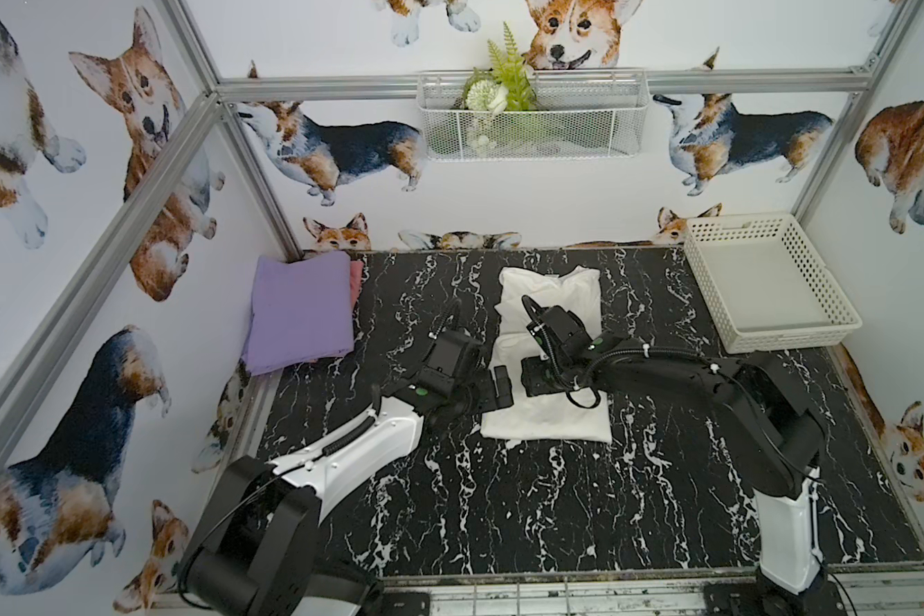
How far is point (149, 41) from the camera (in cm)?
79.5
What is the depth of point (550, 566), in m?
0.803
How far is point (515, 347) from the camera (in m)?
1.012
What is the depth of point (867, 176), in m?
1.006
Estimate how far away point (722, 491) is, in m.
0.880
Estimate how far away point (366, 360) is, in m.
1.050
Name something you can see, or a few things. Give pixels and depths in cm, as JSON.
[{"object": "folded purple t-shirt", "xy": [302, 311], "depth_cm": 107.1}, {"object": "artificial green fern plant", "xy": [502, 84], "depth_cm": 83.4}, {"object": "white plastic basket", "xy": [769, 288], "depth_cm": 112.4}, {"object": "folded pink t-shirt", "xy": [356, 267], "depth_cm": 118.6}]
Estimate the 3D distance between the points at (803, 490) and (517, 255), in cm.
81.4
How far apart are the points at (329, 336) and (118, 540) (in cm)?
45.4
